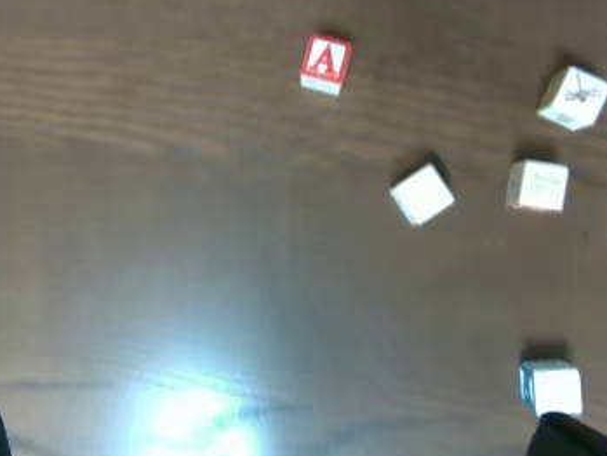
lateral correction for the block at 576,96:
Right by 0.21m.
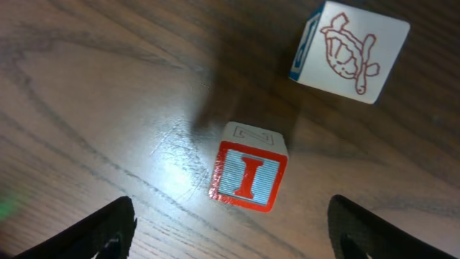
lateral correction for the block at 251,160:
Right by 0.01m.
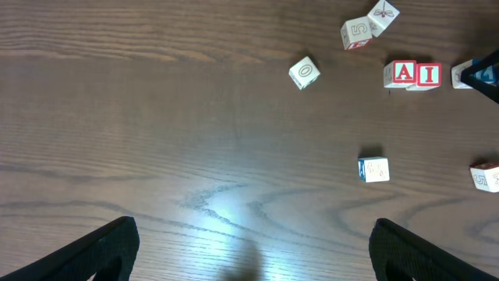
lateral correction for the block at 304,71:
Right by 0.07m.
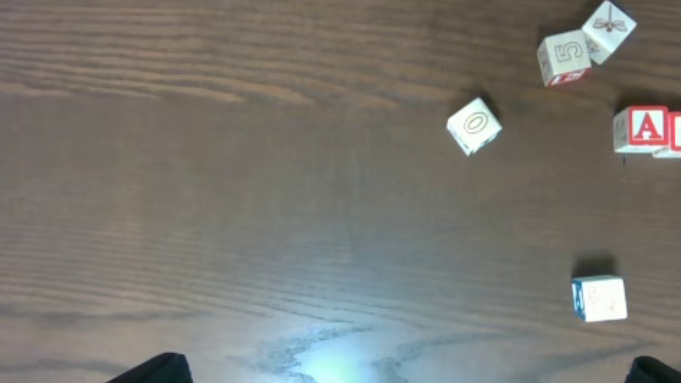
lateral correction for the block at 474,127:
Right by 0.05m.
